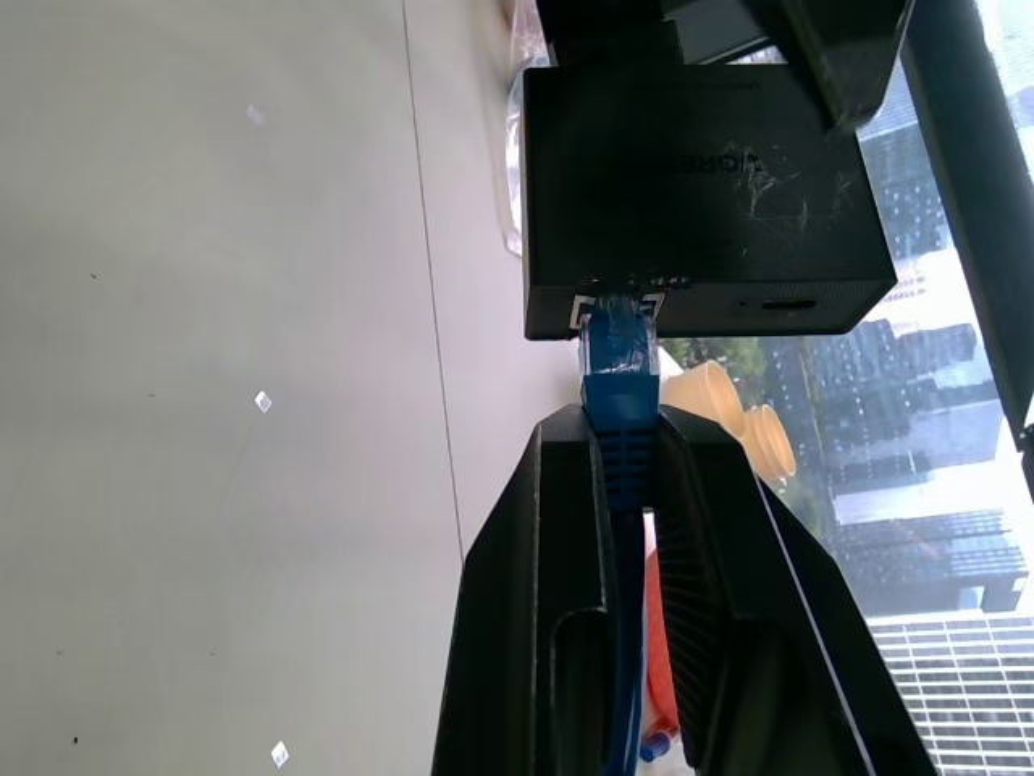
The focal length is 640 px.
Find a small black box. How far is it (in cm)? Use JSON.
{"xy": [698, 185], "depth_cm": 9.5}
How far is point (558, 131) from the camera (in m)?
0.10
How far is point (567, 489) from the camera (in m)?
0.07
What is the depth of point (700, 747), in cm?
6.7
